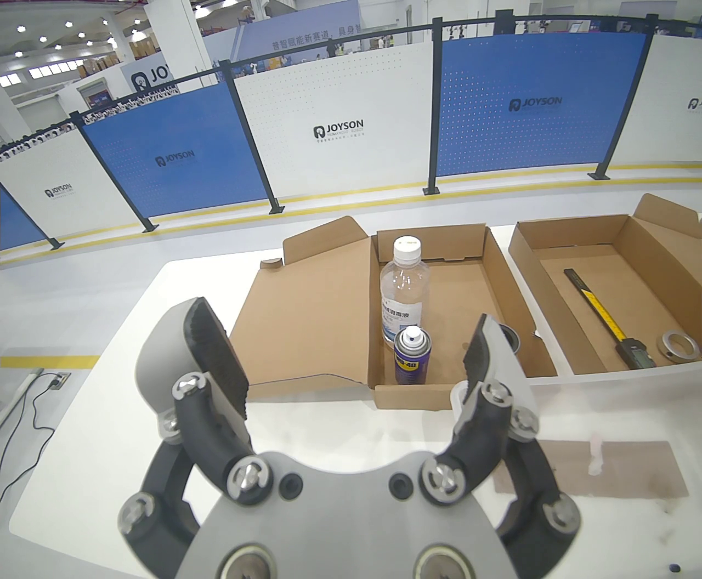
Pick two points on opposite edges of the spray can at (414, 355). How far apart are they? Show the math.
Actual size ≈ 4.0 cm
Edges: (394, 355), (429, 355)
Size in the image = 429 - 394 = 35 px
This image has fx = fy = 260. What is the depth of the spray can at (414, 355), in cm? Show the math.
Depth = focal length · actual size / size in the image = 260 · 4.0 / 35 = 29.7 cm
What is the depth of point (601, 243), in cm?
48.5
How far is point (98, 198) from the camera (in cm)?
260.3
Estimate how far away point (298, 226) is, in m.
2.246
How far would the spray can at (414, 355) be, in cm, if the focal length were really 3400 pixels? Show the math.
Depth = focal length · actual size / size in the image = 3400 · 4.0 / 35 = 388.6 cm
